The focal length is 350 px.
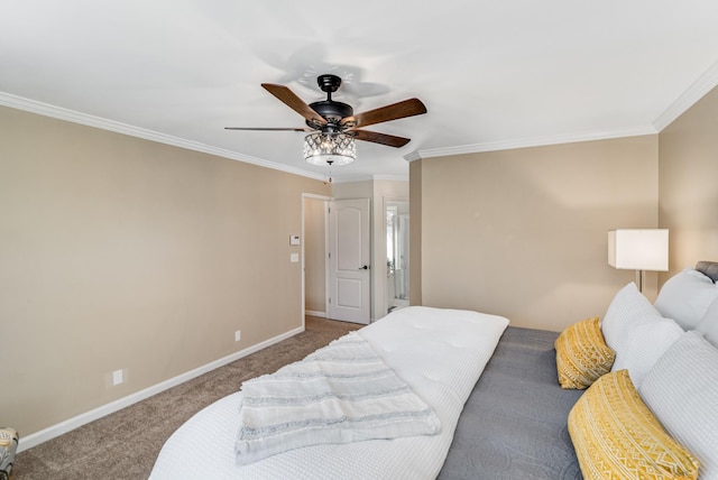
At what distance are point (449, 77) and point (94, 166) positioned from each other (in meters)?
2.75

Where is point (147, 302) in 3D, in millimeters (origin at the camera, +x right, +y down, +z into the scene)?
(-1899, 559, 3143)

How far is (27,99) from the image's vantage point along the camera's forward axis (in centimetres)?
238

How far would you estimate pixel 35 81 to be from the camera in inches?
83.1

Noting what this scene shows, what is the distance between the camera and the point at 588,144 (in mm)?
3268

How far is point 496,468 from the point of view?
1.10 meters

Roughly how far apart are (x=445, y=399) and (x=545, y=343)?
1233 mm

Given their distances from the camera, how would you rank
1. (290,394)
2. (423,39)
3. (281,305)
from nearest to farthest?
(290,394) → (423,39) → (281,305)

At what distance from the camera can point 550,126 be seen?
9.98ft

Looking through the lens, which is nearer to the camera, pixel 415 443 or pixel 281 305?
pixel 415 443

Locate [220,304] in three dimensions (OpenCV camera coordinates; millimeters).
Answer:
(-1514, 705, 3824)

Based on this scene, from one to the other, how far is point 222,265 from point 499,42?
3.30 metres

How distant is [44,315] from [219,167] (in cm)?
199

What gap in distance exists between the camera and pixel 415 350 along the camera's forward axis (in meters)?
1.96

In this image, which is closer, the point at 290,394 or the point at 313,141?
the point at 290,394

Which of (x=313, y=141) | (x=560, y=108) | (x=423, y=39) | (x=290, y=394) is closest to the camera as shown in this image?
(x=290, y=394)

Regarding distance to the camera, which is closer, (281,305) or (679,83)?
(679,83)

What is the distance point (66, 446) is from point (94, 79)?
2455 mm

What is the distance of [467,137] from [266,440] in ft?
10.2

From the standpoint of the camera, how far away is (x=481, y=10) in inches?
58.1

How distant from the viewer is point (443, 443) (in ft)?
3.92

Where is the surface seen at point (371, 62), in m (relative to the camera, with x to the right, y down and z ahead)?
(0.07, -0.96, 1.88)

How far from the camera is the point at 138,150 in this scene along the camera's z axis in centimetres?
307
